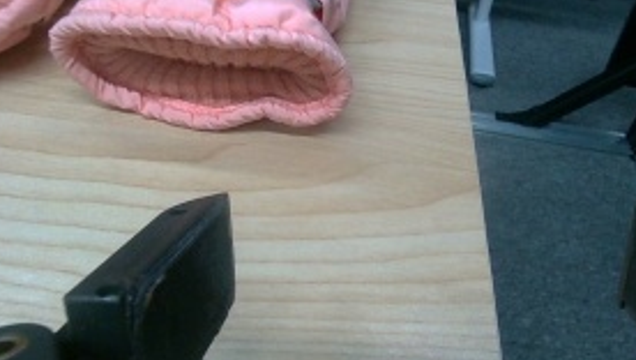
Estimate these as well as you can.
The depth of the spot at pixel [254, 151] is 7.4 in.
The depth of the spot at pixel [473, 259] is 6.1 in.
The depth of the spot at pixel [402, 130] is 8.0 in.
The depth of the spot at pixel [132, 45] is 6.9 in.
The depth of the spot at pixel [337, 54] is 6.8 in.
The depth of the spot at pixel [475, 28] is 59.9 in.
